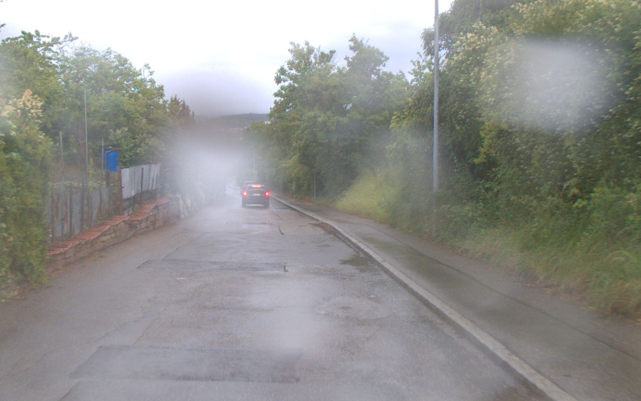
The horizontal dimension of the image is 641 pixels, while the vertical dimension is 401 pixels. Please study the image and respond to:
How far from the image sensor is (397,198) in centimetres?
2112

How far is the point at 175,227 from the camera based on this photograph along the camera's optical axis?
22.5 m

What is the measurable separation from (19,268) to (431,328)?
5.63 meters

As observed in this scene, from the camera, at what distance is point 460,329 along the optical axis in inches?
283

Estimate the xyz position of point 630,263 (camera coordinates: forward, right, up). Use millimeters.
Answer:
(6974, 3079, -593)

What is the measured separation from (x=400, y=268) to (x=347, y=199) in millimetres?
19804

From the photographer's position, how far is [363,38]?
111 ft

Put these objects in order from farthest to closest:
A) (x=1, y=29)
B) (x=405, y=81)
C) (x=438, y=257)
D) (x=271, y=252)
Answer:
(x=405, y=81) > (x=1, y=29) > (x=271, y=252) > (x=438, y=257)

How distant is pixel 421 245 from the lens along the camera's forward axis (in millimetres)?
15008

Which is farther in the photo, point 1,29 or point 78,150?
point 1,29

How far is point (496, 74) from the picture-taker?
11.3m

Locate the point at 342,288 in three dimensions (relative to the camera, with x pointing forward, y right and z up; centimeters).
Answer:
(1012, 31, -122)

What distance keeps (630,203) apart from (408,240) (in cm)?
860

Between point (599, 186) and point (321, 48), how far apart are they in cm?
3705

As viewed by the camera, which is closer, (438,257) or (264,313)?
(264,313)

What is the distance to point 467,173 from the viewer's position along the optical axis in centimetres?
1514

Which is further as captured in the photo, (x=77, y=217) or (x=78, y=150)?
(x=78, y=150)

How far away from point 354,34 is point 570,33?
2653 cm

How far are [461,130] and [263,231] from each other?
319 inches

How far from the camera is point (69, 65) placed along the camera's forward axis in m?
36.4

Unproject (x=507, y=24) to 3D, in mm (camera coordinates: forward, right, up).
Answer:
(14004, 3793, 3405)

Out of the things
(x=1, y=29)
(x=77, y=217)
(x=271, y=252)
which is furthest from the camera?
(x=1, y=29)

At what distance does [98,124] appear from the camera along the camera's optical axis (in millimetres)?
24681
